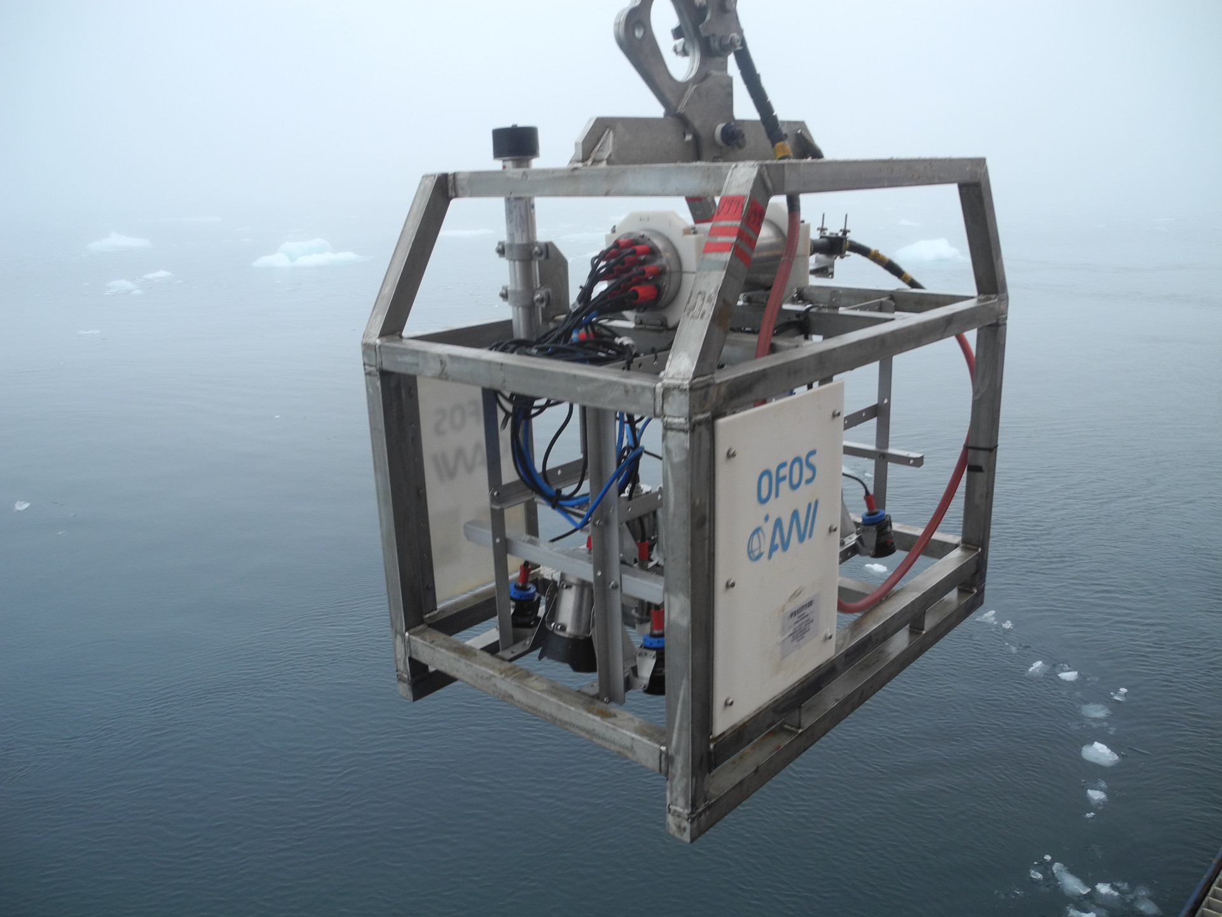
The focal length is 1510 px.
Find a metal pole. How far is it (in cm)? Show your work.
Pixel: (605, 556)
Edge pixels: (600, 412), (612, 701)
Size in the image = √((612 − 600)² + (701 − 412)²) = 289 px
Actual size ≈ 63.4 cm
Distance = focal length × actual size ÷ size in the image = 1510 × 63.4 ÷ 289 = 331.3 cm
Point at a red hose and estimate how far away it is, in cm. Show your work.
Pixel: (932, 522)
Edge pixels: (858, 612), (976, 358)
Size in the image = √((976 − 858)² + (612 − 358)²) = 280 px
Actual size ≈ 71.3 cm
Distance = focal length × actual size ÷ size in the image = 1510 × 71.3 ÷ 280 = 384.5 cm
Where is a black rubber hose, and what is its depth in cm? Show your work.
Pixel: (759, 97)
Edge pixels: (739, 48), (779, 158)
Size in the image = √((779 − 739)² + (158 − 48)²) = 117 px
Actual size ≈ 27.6 cm
Distance = focal length × actual size ÷ size in the image = 1510 × 27.6 ÷ 117 = 356.2 cm
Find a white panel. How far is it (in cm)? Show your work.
Pixel: (774, 548)
Edge pixels: (754, 712), (793, 397)
Size in the image = √((793 − 754)² + (712 − 397)²) = 317 px
Actual size ≈ 66.0 cm
Distance = focal length × actual size ÷ size in the image = 1510 × 66.0 ÷ 317 = 314.4 cm
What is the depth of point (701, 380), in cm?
284.3
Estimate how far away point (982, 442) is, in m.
3.94
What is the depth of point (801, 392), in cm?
317.6
